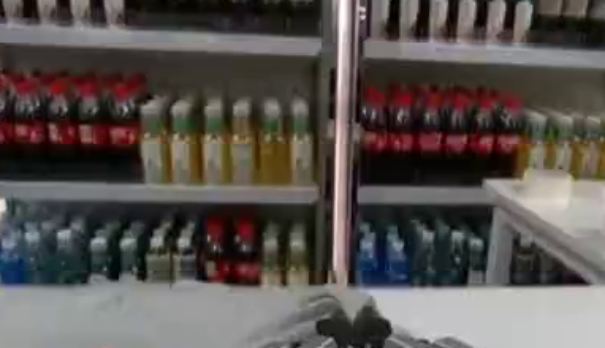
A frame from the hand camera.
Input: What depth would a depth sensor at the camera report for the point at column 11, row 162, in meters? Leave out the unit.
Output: 1.32
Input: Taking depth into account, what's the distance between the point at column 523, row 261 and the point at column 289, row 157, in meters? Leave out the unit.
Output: 0.70
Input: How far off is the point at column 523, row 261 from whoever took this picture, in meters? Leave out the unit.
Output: 1.39
